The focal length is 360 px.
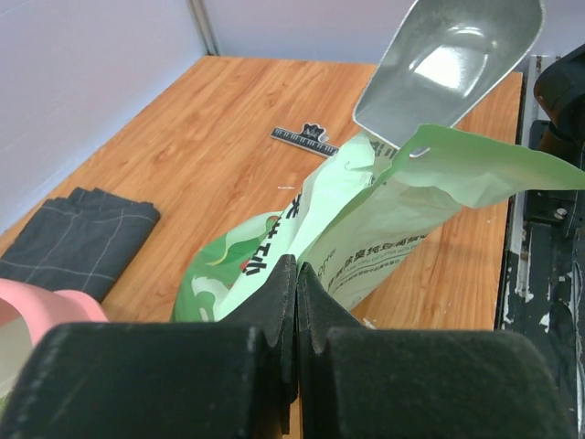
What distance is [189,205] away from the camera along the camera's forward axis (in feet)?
1.776

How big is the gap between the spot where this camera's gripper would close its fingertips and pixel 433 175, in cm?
10.9

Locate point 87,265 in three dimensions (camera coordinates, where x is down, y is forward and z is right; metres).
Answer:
(0.056, 0.462, -0.275)

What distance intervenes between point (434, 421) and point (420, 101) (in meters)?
0.256

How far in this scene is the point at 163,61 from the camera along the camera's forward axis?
2.643ft

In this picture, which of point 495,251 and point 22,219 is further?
point 22,219

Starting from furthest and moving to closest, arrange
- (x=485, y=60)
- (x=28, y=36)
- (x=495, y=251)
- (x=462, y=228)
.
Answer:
(x=28, y=36) → (x=462, y=228) → (x=495, y=251) → (x=485, y=60)

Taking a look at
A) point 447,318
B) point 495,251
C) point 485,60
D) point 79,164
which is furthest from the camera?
point 79,164

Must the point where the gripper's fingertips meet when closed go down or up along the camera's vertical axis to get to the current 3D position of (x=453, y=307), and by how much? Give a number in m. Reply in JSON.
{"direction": "down", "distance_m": 0.071}

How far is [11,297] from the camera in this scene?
28.6cm

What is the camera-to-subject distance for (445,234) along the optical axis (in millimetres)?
433

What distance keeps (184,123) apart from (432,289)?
21.53 inches

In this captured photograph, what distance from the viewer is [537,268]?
0.387 m

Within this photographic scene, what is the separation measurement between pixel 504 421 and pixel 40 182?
762 mm

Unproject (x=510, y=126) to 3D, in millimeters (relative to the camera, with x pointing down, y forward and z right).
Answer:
(-147, 541, 325)

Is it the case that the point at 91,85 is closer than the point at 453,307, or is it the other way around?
the point at 453,307

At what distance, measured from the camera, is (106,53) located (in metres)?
0.680

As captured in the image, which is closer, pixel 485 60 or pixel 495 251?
pixel 485 60

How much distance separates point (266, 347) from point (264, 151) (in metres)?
0.574

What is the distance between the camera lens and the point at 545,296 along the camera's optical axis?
36.5cm

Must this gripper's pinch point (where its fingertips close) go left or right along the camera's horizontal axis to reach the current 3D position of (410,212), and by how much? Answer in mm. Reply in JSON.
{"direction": "right", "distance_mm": 71}

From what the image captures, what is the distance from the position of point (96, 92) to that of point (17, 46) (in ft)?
0.462

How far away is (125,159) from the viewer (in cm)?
64.7

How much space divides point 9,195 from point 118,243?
265mm

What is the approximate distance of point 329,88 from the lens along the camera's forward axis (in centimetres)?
69.5

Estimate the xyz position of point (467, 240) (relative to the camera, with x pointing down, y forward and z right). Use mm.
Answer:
(21, 424, 202)

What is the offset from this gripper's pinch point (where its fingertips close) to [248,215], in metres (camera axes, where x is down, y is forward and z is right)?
(-0.029, 0.358, -0.070)
